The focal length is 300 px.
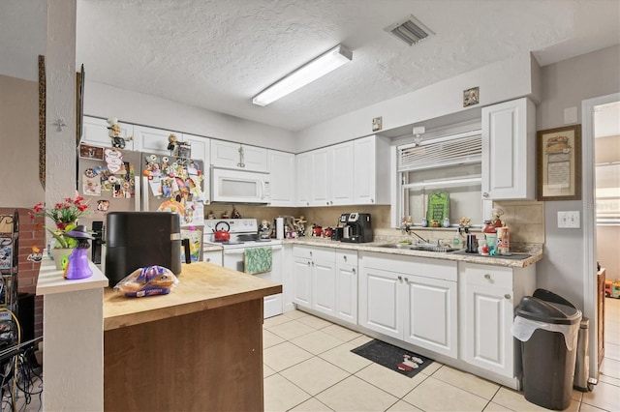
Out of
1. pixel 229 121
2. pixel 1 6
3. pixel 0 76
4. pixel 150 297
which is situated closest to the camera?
pixel 150 297

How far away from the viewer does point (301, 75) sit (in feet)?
8.11

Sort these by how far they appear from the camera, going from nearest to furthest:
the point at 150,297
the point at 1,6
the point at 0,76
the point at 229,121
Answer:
the point at 150,297 < the point at 1,6 < the point at 0,76 < the point at 229,121

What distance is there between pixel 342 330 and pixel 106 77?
3.28 meters

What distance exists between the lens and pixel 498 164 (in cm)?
237

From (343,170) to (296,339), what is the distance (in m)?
1.97

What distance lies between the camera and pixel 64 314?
727 mm

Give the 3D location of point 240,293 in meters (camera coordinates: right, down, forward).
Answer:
(-0.24, 0.31, 1.04)

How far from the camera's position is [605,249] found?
14.8 ft

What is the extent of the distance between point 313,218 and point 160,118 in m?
2.37

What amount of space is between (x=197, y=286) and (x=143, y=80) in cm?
238

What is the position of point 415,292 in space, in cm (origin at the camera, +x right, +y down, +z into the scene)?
(90, 75, 254)

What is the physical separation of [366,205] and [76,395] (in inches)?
127

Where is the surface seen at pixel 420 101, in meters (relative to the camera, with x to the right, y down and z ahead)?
(1.07, -1.01, 2.85)

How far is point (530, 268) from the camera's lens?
7.45 ft

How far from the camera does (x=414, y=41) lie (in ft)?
6.68

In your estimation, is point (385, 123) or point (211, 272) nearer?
point (211, 272)

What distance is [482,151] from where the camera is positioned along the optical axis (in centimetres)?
246

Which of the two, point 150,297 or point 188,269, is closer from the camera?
point 150,297

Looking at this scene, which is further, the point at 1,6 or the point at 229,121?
the point at 229,121

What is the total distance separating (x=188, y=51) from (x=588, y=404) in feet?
12.0

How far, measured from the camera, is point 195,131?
333 centimetres

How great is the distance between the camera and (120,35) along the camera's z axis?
1.99 meters
